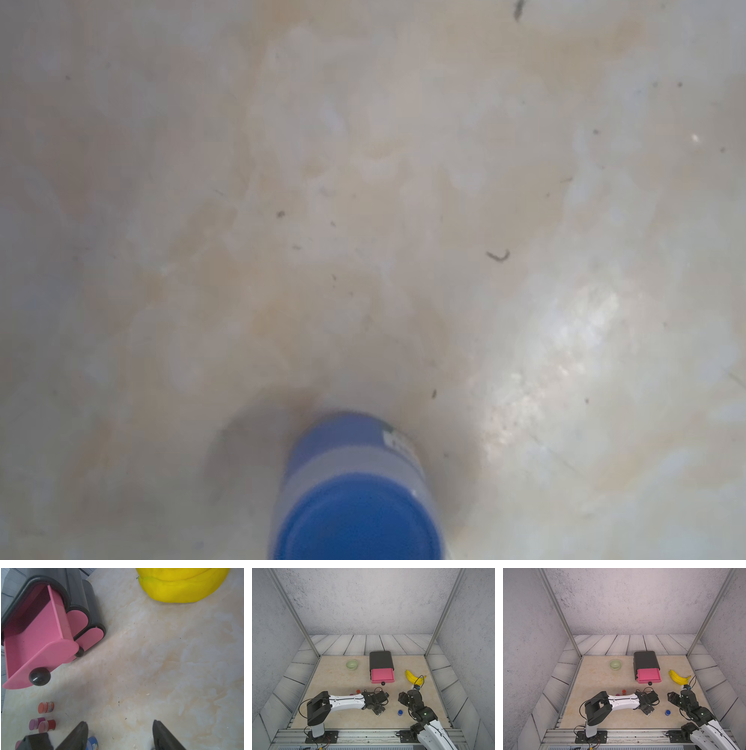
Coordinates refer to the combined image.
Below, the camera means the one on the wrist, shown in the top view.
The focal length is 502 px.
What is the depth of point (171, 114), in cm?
10.5
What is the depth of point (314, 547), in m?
0.086
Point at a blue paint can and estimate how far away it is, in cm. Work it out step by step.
Location: (355, 531)
Edges: (271, 527), (439, 527)
Size in pixels = 439 - 271 = 168 px
Physical size ~ 2.9 cm
Distance = focal length * physical size / size in pixels = 502 * 2.9 / 168 = 8.7 cm
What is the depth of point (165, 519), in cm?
11.5
